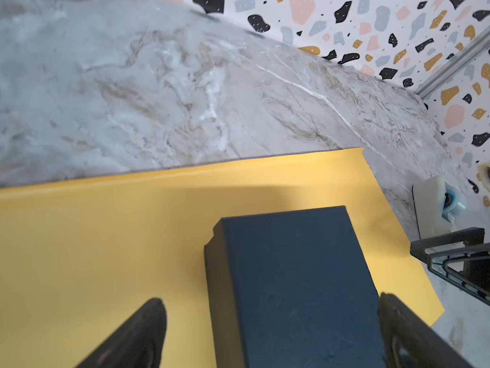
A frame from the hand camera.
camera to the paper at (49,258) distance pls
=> Around 181 mm
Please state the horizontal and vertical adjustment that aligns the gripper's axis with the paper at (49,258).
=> Left: 167 mm and down: 48 mm
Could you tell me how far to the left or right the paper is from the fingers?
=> Left: 167 mm
